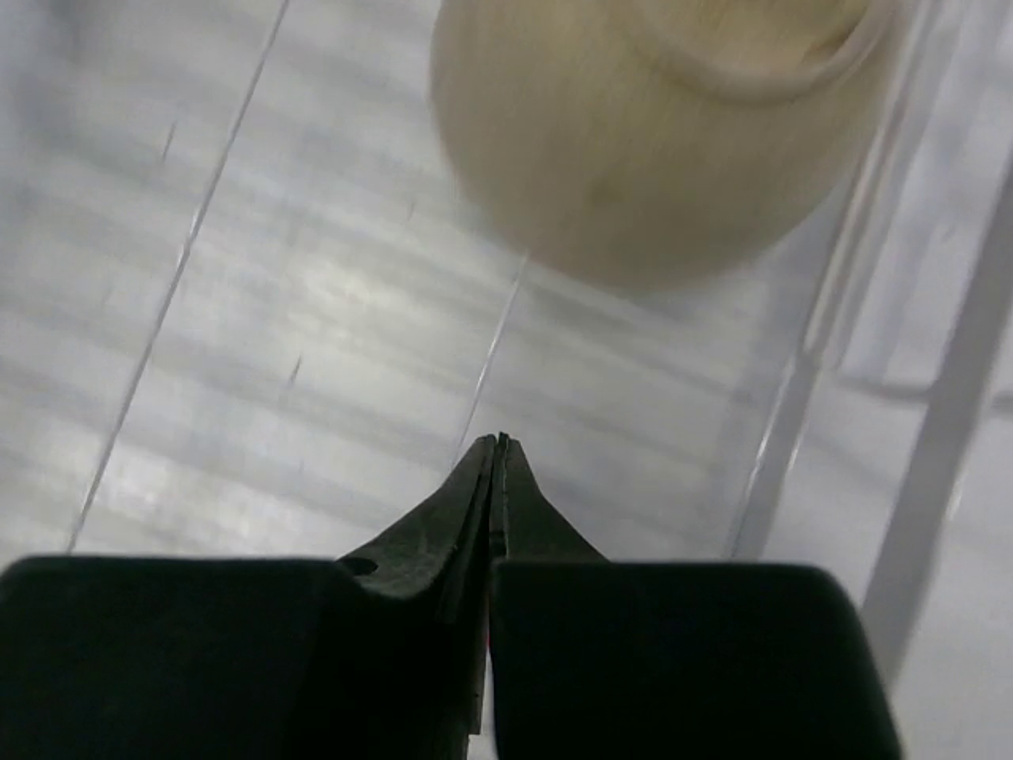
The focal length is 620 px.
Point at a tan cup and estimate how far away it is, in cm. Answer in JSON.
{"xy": [641, 141], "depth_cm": 12.2}
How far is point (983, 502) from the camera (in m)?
0.244
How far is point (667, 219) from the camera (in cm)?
13.5
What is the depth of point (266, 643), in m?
0.031
